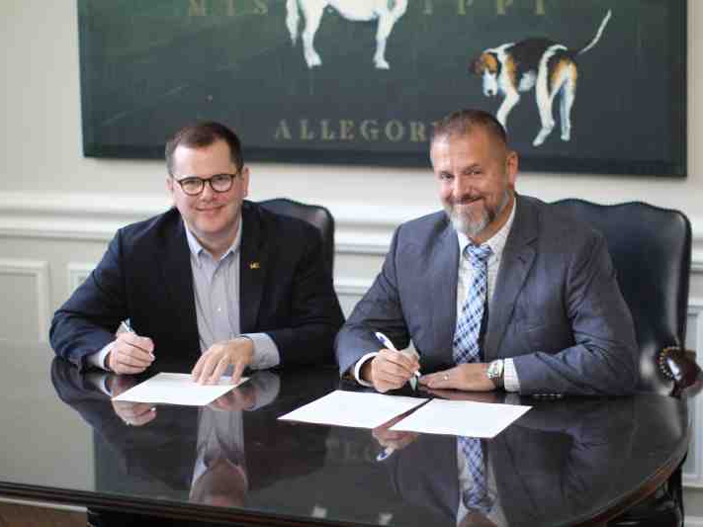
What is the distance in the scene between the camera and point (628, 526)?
282 cm

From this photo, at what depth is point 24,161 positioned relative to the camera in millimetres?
4972

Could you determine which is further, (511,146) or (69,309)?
(511,146)

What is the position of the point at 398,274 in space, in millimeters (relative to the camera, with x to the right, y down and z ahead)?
(125, 29, 3246)

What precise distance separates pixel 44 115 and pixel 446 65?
1709 millimetres

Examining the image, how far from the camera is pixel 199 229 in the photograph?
3347mm

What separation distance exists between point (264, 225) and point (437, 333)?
64 cm

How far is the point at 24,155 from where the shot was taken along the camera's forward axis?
4.97m

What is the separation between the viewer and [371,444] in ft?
8.00

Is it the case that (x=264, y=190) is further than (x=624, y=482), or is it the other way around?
(x=264, y=190)

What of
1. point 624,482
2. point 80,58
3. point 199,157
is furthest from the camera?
point 80,58

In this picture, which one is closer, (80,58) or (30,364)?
(30,364)

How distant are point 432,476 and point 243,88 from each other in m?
2.53

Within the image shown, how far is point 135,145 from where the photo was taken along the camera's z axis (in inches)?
185

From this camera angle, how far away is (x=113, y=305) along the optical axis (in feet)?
11.3

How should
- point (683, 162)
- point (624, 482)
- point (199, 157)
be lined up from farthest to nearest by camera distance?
point (683, 162)
point (199, 157)
point (624, 482)

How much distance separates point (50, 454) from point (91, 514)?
0.50 m

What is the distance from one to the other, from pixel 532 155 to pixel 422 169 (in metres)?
0.40

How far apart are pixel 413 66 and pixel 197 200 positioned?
1232 millimetres

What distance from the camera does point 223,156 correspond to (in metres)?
3.29

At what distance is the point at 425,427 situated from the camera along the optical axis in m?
2.53

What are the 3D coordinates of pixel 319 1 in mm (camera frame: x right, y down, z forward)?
(-111, -915, 4317)

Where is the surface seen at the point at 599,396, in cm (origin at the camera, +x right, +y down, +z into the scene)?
(56, 30, 279)
